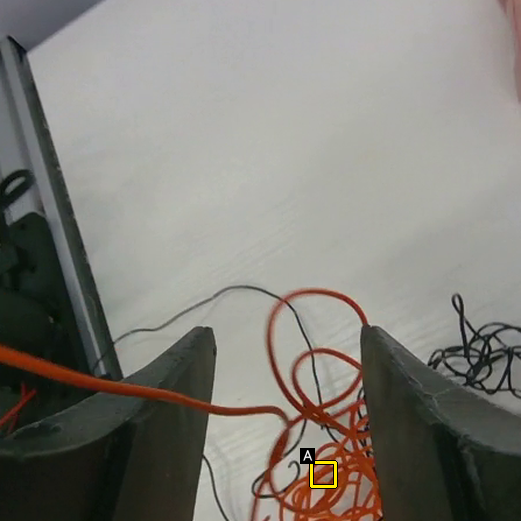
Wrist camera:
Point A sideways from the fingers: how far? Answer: Right 1.9 centimeters.
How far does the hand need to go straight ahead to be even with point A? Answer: 0.5 centimeters.
